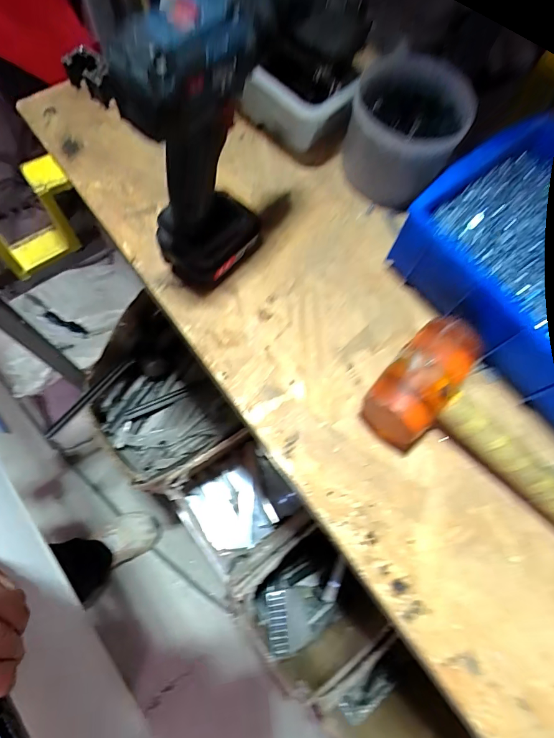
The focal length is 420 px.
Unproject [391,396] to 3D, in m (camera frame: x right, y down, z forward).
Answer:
(0.093, 0.023, 0.346)

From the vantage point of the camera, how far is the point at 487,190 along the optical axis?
0.398 meters

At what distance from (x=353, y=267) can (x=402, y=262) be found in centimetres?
4.9

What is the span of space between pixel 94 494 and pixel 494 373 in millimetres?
1150

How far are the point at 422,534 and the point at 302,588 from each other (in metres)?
0.639

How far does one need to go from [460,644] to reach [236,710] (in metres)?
0.999

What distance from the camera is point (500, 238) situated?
0.385 meters

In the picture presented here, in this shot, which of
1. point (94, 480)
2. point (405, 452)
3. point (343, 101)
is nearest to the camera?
point (405, 452)

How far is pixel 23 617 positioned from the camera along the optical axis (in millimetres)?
283

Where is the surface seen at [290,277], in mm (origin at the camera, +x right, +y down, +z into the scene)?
(14, -94, 432)

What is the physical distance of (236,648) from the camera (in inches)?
42.84

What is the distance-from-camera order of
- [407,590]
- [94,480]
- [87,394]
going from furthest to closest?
1. [94,480]
2. [87,394]
3. [407,590]

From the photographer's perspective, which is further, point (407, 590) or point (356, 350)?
point (356, 350)

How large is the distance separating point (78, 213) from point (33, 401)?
921 mm

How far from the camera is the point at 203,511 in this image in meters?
0.861

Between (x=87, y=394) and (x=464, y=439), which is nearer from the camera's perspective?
(x=464, y=439)

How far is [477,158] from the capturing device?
0.387 meters

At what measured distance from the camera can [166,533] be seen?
117.6 centimetres

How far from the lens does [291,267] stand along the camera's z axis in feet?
1.427

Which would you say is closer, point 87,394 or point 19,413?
point 87,394

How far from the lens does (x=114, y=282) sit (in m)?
1.163

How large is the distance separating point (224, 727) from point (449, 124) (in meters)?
1.341

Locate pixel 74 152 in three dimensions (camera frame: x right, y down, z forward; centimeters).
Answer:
(-22.2, -23.7, 46.5)
